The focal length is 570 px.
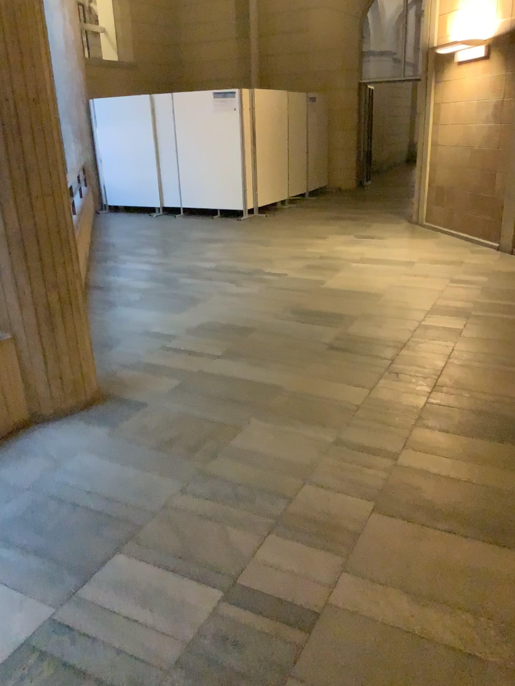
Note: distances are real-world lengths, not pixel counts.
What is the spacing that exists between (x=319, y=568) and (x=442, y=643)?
17.5 inches

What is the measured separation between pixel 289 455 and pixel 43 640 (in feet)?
4.12

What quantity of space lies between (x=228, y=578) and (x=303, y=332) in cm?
240

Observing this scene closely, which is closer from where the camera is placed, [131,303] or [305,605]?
[305,605]

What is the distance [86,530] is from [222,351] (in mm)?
1824

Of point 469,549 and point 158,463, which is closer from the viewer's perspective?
point 469,549

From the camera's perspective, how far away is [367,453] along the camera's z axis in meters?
2.60

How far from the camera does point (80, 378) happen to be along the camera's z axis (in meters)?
3.07

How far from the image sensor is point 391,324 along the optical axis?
166 inches

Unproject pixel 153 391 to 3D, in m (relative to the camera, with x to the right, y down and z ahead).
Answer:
(-0.59, 0.32, 3.26)

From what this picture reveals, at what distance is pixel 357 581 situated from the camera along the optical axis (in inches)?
73.5

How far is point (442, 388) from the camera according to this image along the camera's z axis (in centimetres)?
319

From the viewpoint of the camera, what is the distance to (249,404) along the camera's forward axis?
3078 mm

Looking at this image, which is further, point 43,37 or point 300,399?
point 300,399

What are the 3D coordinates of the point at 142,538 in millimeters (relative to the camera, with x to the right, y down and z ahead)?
(-420, 748, 2098)

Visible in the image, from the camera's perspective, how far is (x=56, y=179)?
107 inches

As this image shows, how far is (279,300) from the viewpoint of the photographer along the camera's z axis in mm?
4793

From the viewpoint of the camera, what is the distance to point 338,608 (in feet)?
5.79

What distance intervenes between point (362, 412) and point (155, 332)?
1.81 m

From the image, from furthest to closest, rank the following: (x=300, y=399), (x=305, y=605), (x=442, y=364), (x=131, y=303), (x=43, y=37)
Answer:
(x=131, y=303) → (x=442, y=364) → (x=300, y=399) → (x=43, y=37) → (x=305, y=605)

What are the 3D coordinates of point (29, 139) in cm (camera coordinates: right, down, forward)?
(-103, -89, 260)

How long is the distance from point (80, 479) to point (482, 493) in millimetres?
1675

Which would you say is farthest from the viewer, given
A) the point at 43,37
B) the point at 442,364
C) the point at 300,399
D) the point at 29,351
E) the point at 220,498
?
the point at 442,364
